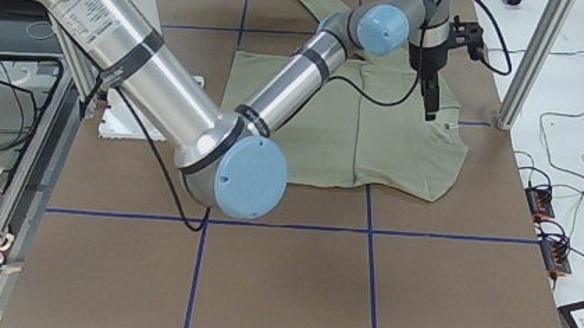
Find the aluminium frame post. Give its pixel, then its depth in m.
(563, 10), 1.136 m
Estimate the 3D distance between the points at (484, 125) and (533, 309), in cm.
57.4
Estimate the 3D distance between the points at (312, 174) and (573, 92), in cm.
101.0
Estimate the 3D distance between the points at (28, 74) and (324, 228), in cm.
218.7
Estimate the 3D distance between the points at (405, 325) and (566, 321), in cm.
37.3
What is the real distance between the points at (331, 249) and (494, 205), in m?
0.436
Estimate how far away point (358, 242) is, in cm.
122.0
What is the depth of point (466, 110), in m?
1.483
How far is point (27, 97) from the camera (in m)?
2.466
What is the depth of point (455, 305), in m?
1.123
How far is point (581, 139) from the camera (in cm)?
156.8
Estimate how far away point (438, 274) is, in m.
1.167
